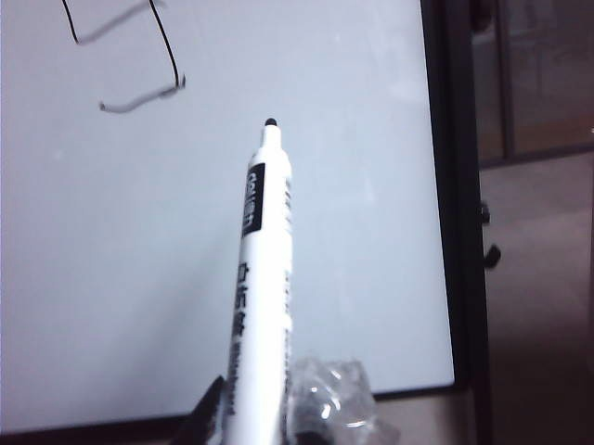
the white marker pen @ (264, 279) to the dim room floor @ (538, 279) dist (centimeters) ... 198
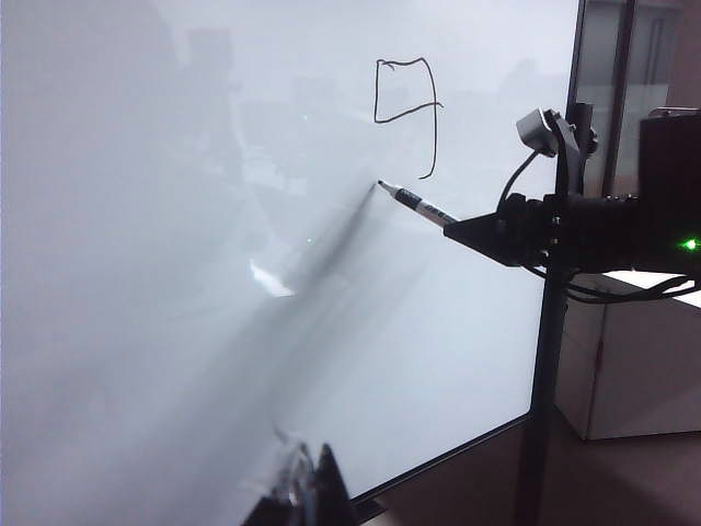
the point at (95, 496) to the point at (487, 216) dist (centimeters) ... 42
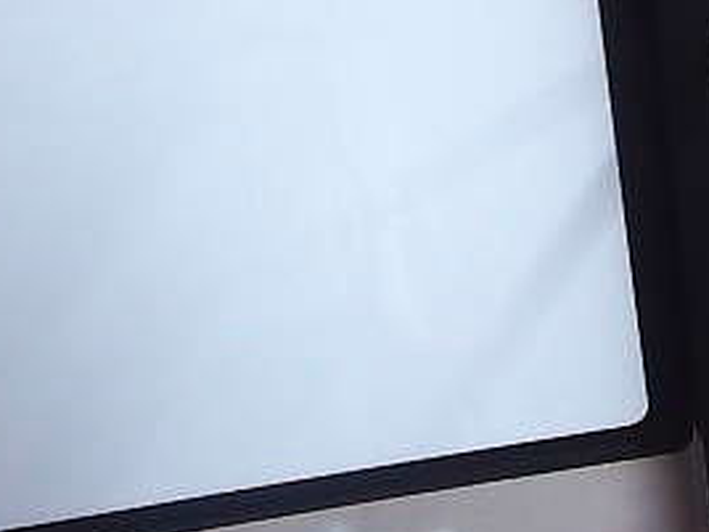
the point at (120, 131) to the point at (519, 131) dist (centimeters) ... 14
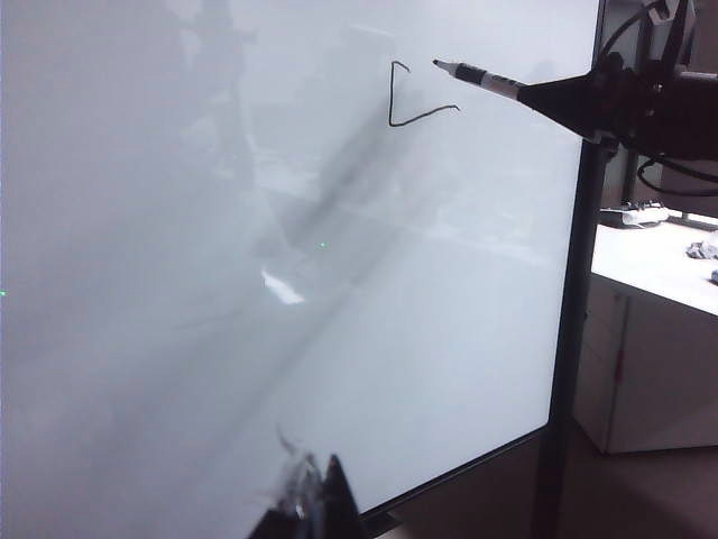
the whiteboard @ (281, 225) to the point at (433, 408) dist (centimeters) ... 33
